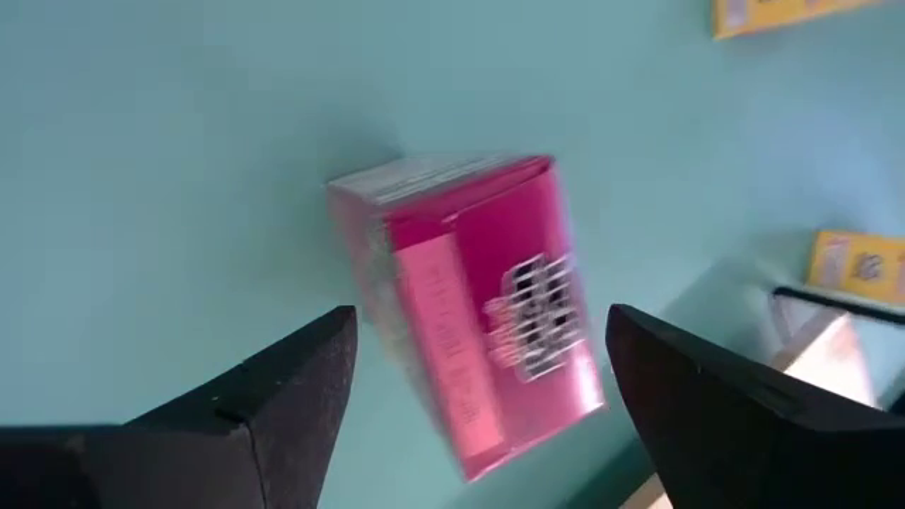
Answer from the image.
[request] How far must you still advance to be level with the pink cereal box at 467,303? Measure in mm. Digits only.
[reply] 6
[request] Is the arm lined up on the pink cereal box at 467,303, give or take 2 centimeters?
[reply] yes
